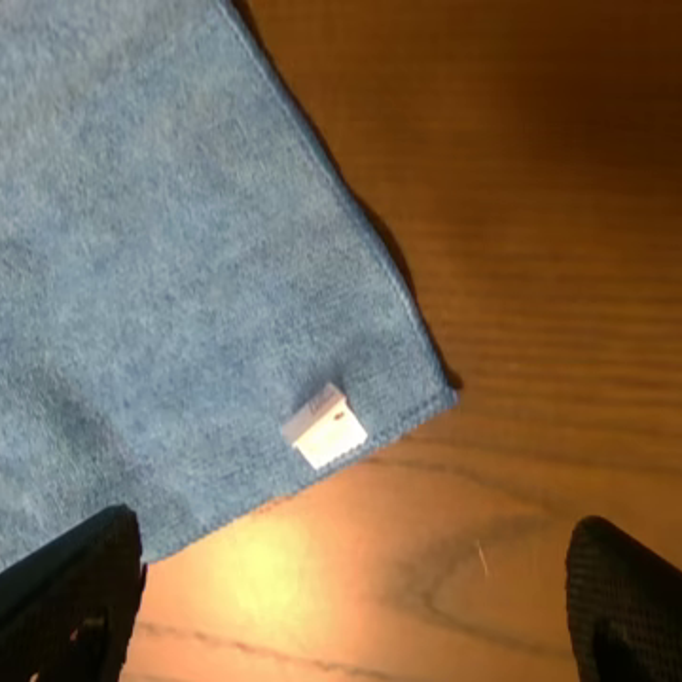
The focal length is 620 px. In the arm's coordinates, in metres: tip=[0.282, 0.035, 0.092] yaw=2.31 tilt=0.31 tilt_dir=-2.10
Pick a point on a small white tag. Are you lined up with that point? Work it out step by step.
Small white tag: at (326, 432)
Where the gripper would land: (384, 403)
Offset right in the image ≈ -0.019 m
Offset up in the image ≈ -0.010 m
Image right, in the arm's axes = (cos(yaw), sin(yaw)) = (cos(2.31), sin(2.31)) = (-0.674, 0.739)
Image up, in the arm's axes = (-sin(yaw), cos(yaw)) = (-0.739, -0.674)
Move = offset right × image right + offset up × image up = -0.019 × (-0.674, 0.739) + (-0.010) × (-0.739, -0.674) = (0.020, -0.007) m
New position = tip + move = (0.282, 0.035) + (0.020, -0.007) = (0.302, 0.028) m
Length of the move = √(0.020² + (-0.007)²) = 0.021 m
Lined up (within 0.02 m)? 0.021 ≥ 0.02, so no
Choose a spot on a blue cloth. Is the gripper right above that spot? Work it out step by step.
Blue cloth: at (74, 271)
Where the gripper would land: (384, 403)
Offset right in the image ≈ -0.103 m
Offset up in the image ≈ 0.041 m
Image right, in the arm's axes = (cos(yaw), sin(yaw)) = (cos(2.31), sin(2.31)) = (-0.674, 0.739)
Image up, in the arm's axes = (-sin(yaw), cos(yaw)) = (-0.739, -0.674)
Move = offset right × image right + offset up × image up = -0.103 × (-0.674, 0.739) + 0.041 × (-0.739, -0.674) = (0.039, -0.104) m
New position = tip + move = (0.282, 0.035) + (0.039, -0.104) = (0.321, -0.069) m
Length of the move = √(0.039² + (-0.104)²) = 0.111 m
Lined up (within 0.02 m)? 0.111 ≥ 0.02, so no
